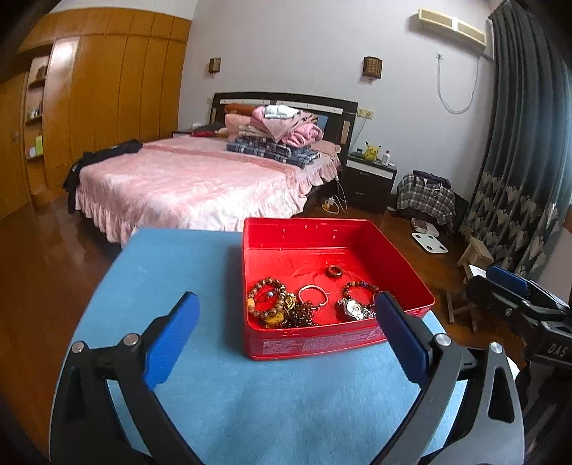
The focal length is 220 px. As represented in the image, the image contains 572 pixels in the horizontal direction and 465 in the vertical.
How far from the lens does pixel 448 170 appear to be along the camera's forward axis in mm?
1811

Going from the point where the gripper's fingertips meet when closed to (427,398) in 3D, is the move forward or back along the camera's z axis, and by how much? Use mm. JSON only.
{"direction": "back", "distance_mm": 92}

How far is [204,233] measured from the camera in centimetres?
43.7

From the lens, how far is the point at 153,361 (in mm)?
59

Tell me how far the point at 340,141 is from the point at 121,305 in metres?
2.34

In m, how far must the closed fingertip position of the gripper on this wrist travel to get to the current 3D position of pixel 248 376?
0.15

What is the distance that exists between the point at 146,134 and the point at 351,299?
352.7 cm

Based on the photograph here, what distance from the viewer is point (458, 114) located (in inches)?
58.79

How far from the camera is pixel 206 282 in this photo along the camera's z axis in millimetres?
318

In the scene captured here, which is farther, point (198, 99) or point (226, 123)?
point (198, 99)

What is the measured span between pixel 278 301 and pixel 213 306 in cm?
9.1

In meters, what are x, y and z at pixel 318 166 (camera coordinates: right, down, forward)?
(0.240, -0.533, 1.639)

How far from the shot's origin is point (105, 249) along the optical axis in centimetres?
107.8

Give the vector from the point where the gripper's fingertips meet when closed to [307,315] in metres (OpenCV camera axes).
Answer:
(0.026, 0.069, 0.140)

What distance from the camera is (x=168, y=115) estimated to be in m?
2.77

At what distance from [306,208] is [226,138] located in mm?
1175

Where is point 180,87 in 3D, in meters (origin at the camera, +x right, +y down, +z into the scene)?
(-1.752, -2.418, 2.680)

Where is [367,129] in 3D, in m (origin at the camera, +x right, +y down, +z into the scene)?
(0.851, -1.120, 2.033)

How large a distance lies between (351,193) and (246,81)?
77.80 inches

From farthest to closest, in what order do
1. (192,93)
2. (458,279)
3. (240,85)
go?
(192,93) > (240,85) > (458,279)

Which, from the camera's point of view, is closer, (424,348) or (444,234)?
(424,348)

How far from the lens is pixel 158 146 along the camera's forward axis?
5.057 ft

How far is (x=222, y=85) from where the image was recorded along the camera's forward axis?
243.1 cm

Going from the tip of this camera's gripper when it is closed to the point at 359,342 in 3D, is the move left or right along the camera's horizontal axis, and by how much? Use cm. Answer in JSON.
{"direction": "right", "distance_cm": 8.8}

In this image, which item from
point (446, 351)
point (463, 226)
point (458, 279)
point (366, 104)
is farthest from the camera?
point (366, 104)

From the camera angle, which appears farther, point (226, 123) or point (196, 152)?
point (226, 123)

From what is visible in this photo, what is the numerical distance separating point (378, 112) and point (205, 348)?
2.44 meters
